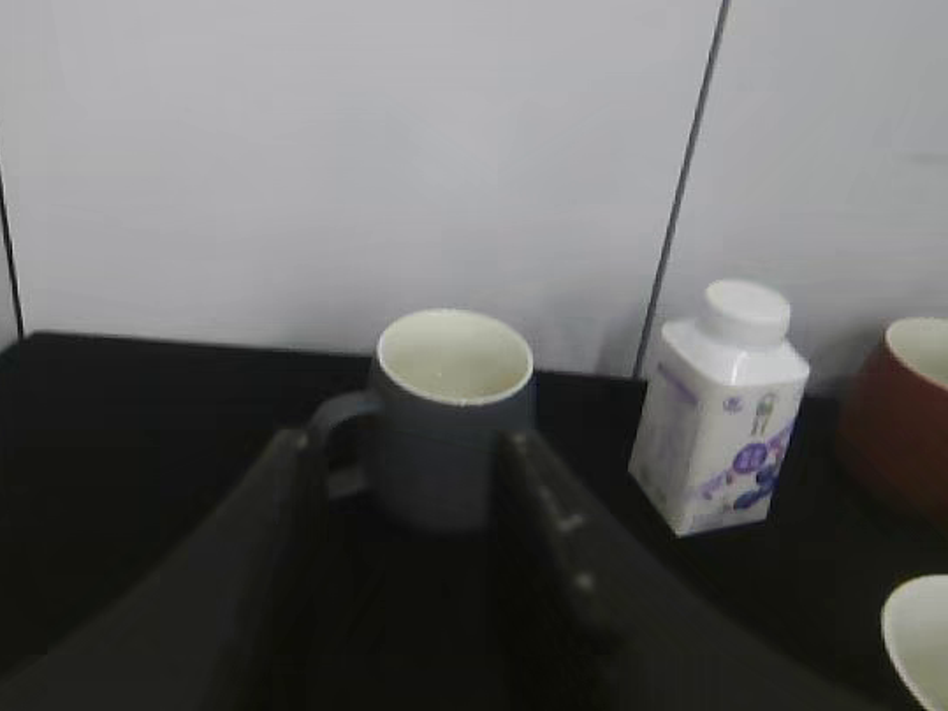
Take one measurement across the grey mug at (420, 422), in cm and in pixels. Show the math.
Actual size ≈ 11.1 cm
Opposite edges: (381, 507), (473, 311)
Size in pixels = √((473 - 381)² + (507 - 311)²) = 217 px
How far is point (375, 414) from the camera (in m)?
0.415
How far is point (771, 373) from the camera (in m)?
0.411
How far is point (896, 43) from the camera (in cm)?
46.6
